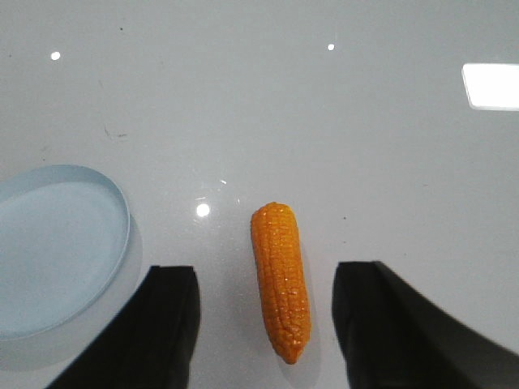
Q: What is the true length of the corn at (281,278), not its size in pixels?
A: approximately 14 centimetres
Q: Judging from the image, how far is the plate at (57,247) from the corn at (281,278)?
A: approximately 23 centimetres
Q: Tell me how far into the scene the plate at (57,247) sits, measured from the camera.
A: approximately 40 centimetres
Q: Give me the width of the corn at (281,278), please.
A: approximately 4 centimetres
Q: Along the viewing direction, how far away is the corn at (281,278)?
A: approximately 33 centimetres
